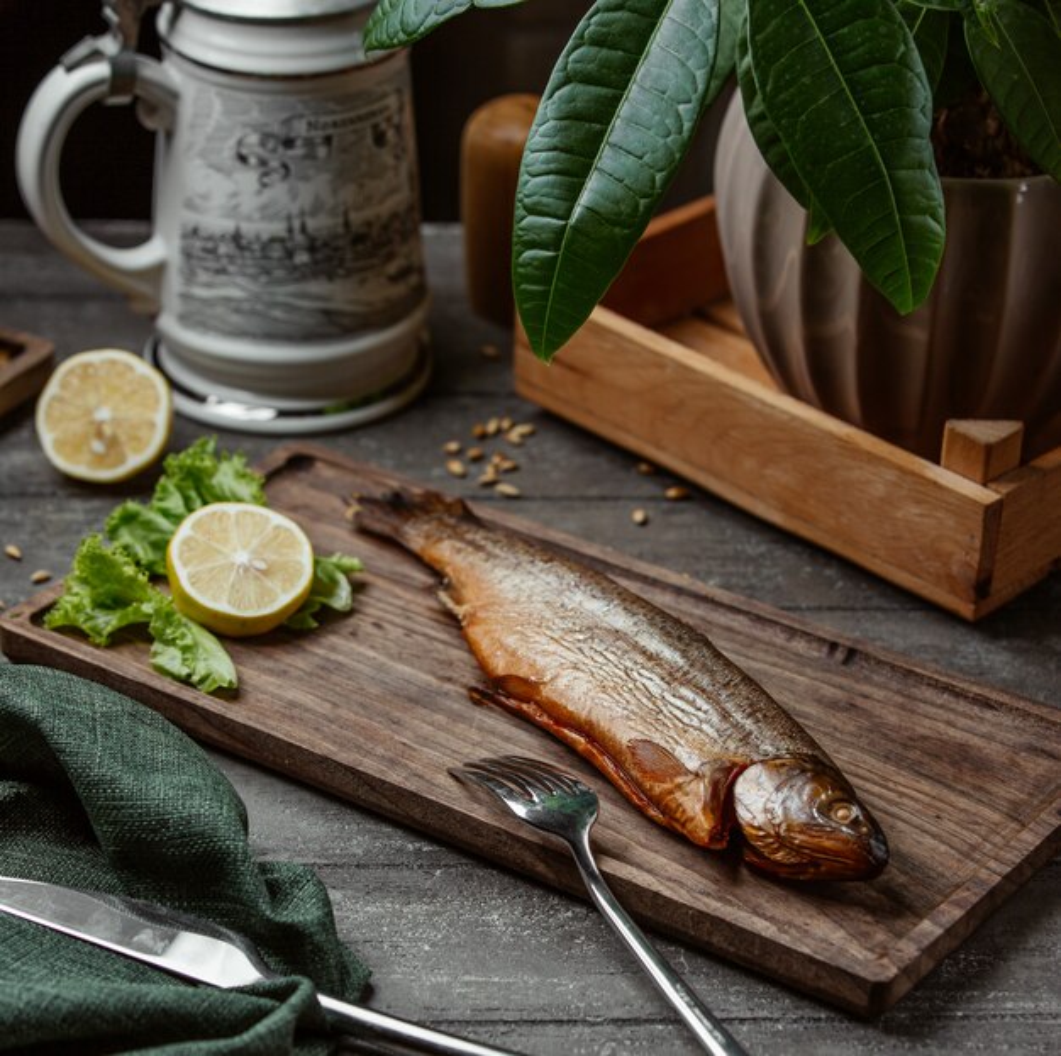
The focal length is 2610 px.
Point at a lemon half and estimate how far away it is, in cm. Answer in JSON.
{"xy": [239, 568], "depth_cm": 112.3}
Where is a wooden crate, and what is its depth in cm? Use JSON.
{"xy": [795, 448], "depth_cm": 119.4}
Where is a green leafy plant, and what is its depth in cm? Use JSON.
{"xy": [143, 556], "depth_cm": 115.7}
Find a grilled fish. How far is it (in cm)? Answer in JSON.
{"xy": [636, 699], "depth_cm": 103.8}
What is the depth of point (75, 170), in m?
1.567
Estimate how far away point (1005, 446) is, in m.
1.125
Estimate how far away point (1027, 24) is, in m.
1.042
